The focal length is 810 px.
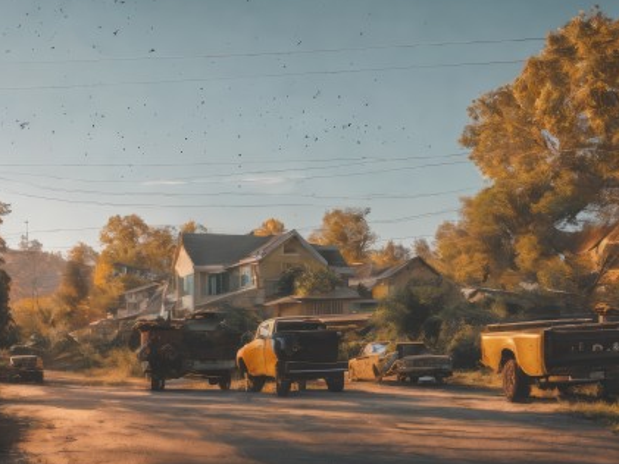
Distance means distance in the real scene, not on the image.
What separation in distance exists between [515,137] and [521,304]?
8174mm

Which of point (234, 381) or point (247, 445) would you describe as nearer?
point (247, 445)

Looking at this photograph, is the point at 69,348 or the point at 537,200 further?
the point at 69,348

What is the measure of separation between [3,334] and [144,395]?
9.67 meters

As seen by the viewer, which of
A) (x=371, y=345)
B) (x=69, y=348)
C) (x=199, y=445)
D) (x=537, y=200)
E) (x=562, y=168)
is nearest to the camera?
(x=199, y=445)

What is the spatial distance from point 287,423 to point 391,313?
22.9 metres

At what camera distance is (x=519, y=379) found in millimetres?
17337

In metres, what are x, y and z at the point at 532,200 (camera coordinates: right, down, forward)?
(15.07, -2.13, 54.02)

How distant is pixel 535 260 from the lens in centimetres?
5114

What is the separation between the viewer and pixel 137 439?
11121 millimetres

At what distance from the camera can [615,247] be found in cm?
5004

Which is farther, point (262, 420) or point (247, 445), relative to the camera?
point (262, 420)

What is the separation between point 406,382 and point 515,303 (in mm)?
14353

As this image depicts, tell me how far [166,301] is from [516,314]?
39.0m

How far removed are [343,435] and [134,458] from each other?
3.21m

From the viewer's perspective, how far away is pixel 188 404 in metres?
17.5

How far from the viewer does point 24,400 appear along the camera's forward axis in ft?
64.6

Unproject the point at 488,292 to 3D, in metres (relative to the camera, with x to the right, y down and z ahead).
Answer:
(9.28, 3.16, 41.54)

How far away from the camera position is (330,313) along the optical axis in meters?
54.3

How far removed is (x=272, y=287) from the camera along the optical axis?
58105 mm

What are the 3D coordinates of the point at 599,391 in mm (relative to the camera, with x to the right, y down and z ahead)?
(6177, 3404, 17036)

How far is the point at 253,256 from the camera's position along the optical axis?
193 ft

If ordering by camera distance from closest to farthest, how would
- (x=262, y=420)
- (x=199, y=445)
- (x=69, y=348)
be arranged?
(x=199, y=445)
(x=262, y=420)
(x=69, y=348)
